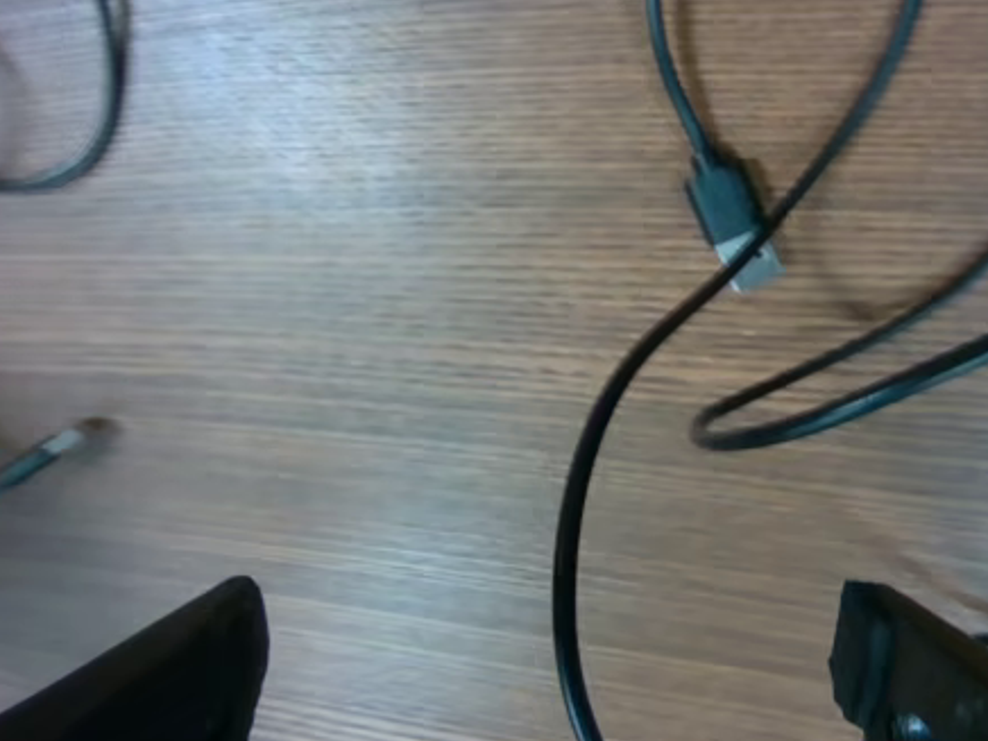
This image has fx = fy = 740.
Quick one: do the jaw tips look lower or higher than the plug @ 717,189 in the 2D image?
In the 2D image, the jaw tips appear lower than the plug @ 717,189.
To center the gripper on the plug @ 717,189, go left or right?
Right, as far as I can tell.
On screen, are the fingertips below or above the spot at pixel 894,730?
In the picture, the fingertips are above the spot at pixel 894,730.
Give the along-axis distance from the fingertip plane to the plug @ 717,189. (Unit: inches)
Approx. 4.1 in.
